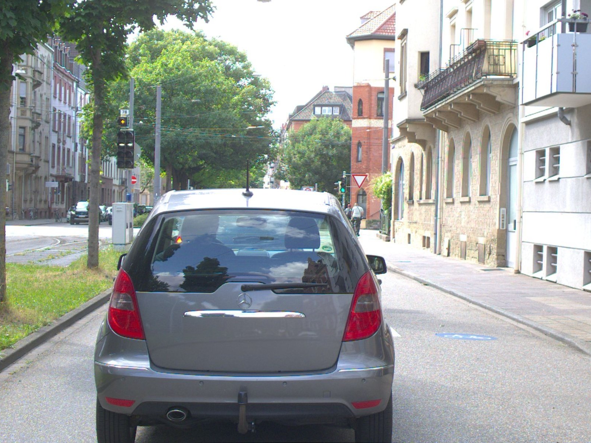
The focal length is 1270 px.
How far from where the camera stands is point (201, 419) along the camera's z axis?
698 centimetres

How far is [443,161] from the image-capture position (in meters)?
45.7

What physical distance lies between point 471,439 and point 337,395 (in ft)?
5.58

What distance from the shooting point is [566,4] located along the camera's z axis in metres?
27.0

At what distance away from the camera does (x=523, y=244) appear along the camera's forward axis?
104ft

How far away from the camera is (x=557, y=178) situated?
2686 cm

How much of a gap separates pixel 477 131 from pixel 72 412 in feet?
97.0

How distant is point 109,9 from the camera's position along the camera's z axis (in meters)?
22.7

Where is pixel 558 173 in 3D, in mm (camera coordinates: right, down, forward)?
(5552, -999, 26731)

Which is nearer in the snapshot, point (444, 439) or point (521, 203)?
point (444, 439)

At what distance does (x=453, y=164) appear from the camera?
41622 mm

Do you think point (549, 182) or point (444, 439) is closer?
point (444, 439)

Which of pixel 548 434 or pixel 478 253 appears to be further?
pixel 478 253

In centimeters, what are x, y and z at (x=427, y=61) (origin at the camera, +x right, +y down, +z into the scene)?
(456, -549, 4356)

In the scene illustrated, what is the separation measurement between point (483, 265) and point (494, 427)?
25052 mm

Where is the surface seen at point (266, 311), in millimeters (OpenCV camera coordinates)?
(-164, 493, 7021)

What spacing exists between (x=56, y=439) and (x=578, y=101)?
1693 centimetres

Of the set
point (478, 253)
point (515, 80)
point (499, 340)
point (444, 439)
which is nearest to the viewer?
point (444, 439)

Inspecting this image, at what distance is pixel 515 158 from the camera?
32059 millimetres

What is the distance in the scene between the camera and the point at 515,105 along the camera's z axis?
31.7 m

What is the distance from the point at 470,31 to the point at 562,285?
1545cm

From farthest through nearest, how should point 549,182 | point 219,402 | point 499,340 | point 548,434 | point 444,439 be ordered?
point 549,182, point 499,340, point 548,434, point 444,439, point 219,402

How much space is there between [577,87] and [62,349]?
11907 millimetres
